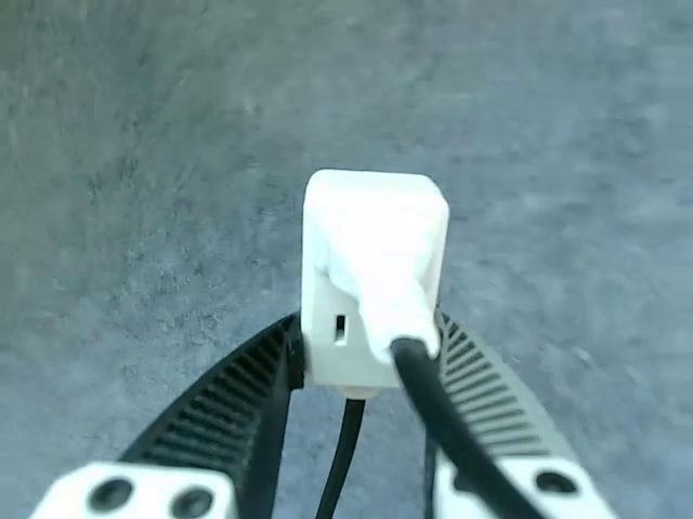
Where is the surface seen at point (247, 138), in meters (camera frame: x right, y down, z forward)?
(-0.047, -0.061, 0.239)

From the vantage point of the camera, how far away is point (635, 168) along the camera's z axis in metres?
0.17

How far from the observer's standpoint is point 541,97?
0.596 feet

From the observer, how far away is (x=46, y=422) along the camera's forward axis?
1.080 ft

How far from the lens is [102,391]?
302mm

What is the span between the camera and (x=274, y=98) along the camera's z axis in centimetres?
23.0

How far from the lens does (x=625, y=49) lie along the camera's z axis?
0.553 ft

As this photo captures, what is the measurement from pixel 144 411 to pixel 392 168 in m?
0.20

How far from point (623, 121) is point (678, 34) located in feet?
0.10

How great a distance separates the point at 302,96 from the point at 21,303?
0.797 feet

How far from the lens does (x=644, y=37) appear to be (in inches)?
6.52

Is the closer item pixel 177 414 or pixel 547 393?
pixel 177 414

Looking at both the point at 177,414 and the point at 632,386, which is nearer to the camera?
the point at 177,414

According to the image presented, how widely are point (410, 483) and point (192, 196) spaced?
177 mm

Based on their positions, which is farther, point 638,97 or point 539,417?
point 638,97

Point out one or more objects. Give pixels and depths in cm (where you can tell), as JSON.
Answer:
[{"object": "white boxy outlet socket", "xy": [323, 351], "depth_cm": 12.6}, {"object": "white plug", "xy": [395, 304]}]

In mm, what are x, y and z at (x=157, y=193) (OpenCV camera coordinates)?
(-102, -38, 266)

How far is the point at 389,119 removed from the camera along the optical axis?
0.21 meters
